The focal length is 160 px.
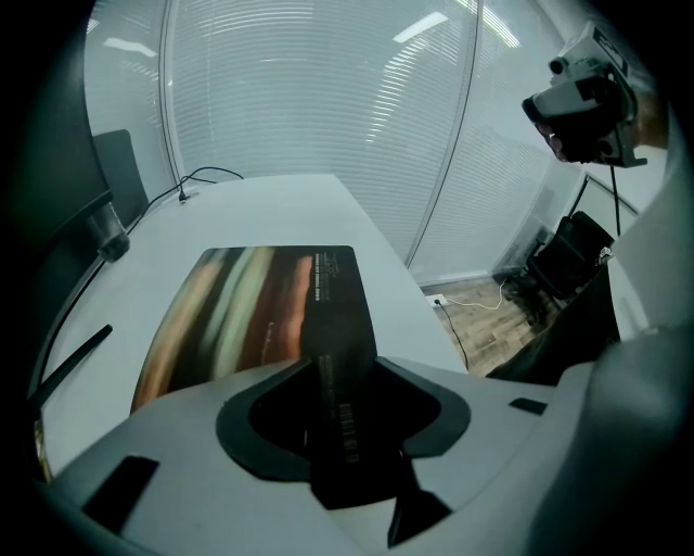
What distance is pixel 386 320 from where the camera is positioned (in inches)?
5.39

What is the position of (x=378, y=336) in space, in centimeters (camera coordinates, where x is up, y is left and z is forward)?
(-4.7, -2.6, 12.5)

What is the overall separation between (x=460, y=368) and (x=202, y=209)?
1.635ft

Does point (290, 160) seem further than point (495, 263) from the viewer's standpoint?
No

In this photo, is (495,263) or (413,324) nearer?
(413,324)

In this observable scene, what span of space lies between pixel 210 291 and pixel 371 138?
0.691 m

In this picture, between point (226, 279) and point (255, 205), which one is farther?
point (255, 205)

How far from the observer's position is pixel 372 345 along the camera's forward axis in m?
0.117

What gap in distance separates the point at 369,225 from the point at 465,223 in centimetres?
100.3

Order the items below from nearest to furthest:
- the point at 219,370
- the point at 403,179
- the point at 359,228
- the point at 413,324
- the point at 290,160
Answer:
1. the point at 219,370
2. the point at 413,324
3. the point at 359,228
4. the point at 290,160
5. the point at 403,179

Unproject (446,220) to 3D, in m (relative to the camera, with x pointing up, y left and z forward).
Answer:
(0.338, -0.591, 0.851)

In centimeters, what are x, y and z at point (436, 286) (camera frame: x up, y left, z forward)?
(-6.5, -72.1, 120.8)

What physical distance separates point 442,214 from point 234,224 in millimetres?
976

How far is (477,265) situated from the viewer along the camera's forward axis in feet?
4.052

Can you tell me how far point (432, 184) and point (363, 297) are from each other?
2.704 feet

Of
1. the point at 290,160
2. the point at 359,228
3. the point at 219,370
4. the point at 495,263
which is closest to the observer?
the point at 219,370

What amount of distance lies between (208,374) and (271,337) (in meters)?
0.054

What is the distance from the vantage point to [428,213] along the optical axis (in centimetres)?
79.5

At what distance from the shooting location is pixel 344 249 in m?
0.201

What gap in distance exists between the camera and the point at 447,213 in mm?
818

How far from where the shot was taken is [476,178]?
68.7 cm

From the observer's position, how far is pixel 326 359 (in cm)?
10.5

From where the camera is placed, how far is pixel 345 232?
0.234 metres
